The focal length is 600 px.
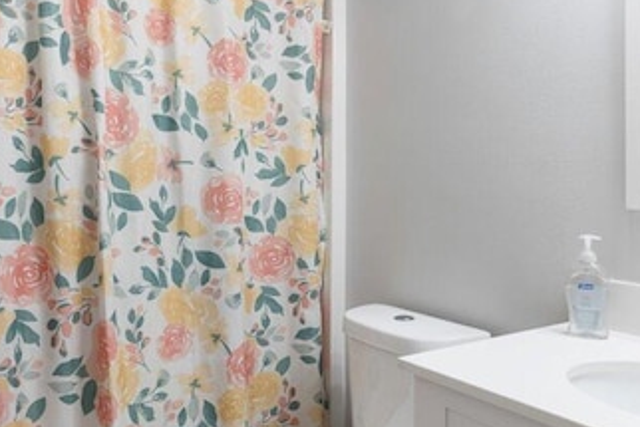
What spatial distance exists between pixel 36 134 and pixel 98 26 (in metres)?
0.31

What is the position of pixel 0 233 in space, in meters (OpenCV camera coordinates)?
(-0.77, 0.05, 1.46)

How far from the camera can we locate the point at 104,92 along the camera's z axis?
154 cm

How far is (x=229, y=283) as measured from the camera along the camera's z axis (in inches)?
69.6

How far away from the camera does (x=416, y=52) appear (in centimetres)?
168

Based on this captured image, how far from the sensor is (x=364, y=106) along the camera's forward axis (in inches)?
74.3

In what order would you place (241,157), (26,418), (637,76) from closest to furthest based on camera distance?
(637,76), (26,418), (241,157)

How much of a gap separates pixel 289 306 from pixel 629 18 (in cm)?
125

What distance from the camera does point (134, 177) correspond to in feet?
5.32

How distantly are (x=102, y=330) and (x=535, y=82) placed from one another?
1.22m

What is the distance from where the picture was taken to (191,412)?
175 centimetres

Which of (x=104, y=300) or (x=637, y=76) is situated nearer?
(x=637, y=76)

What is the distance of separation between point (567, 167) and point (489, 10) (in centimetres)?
45

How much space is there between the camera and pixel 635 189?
1153 mm

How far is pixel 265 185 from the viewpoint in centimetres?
187

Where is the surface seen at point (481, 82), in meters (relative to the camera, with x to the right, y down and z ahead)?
(0.41, -0.33, 1.47)

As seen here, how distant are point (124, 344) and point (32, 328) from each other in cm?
23

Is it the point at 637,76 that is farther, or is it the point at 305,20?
the point at 305,20

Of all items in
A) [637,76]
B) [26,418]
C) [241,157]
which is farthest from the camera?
[241,157]

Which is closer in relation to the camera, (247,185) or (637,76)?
(637,76)

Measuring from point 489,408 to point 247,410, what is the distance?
1097 mm

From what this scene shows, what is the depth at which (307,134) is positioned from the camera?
6.33ft

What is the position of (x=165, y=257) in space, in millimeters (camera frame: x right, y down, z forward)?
(-430, 120, 1688)
